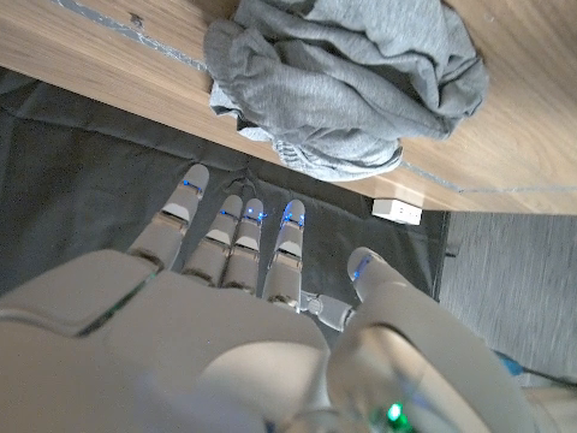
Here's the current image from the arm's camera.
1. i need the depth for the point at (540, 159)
~38 cm
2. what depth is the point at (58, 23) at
~25 cm
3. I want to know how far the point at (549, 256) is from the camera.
~159 cm
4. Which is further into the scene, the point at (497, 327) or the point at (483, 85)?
the point at (497, 327)
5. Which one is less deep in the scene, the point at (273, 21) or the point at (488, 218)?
the point at (273, 21)
